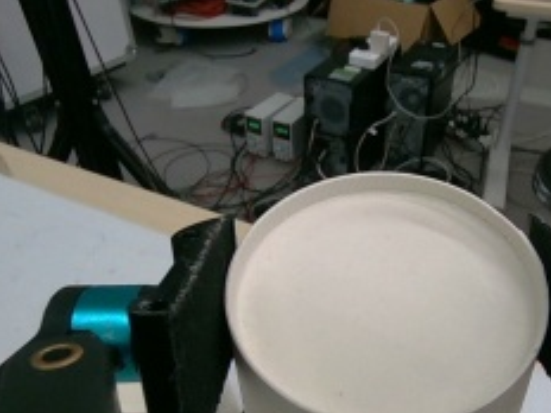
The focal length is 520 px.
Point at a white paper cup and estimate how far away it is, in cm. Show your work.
Location: (385, 281)
Endpoints: (238, 370), (530, 370)
Apparent size = 530 - 238 = 292 px
Real size ~ 4.9 cm
Distance = focal length * real size / apparent size = 520 * 4.9 / 292 = 8.7 cm
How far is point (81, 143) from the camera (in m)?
1.46
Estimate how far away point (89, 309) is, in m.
0.08
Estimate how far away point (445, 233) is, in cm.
10.3
